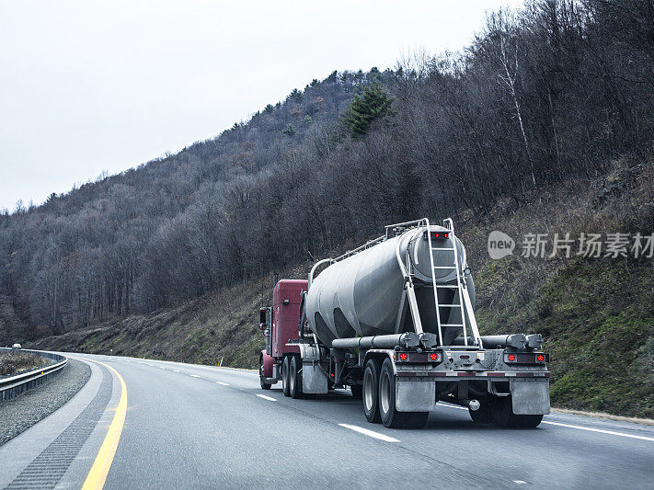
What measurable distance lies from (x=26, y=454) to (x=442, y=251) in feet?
23.7

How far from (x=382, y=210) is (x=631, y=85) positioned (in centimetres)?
2083

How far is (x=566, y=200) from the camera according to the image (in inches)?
1013

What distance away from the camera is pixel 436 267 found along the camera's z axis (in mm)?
11525

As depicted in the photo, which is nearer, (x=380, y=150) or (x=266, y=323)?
(x=266, y=323)

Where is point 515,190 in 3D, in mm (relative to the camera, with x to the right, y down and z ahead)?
(8991, -2588, 31249)

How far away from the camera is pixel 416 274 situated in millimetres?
11406

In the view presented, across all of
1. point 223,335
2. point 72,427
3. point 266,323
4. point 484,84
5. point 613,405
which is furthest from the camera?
point 223,335

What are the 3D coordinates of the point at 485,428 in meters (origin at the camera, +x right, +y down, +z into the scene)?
(2.55, 2.96, 10.55)

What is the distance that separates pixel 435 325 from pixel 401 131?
3319 cm

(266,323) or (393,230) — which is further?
(266,323)

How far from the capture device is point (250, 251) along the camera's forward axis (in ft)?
227

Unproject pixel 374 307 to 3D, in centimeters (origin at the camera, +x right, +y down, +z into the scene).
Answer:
(87, 114, 1197)

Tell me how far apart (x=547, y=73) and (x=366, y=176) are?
17451 mm

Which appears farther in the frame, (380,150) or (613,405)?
(380,150)

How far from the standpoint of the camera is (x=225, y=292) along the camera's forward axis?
70446 millimetres

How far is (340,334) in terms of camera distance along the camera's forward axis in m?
14.2

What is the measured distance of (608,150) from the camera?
1007 inches

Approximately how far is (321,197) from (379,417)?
44.5m

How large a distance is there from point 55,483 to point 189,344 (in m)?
55.2

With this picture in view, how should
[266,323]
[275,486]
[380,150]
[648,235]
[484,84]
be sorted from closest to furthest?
[275,486], [648,235], [266,323], [484,84], [380,150]

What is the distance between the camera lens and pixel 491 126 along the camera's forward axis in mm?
32698

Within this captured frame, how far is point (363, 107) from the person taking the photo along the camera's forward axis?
54.7 metres
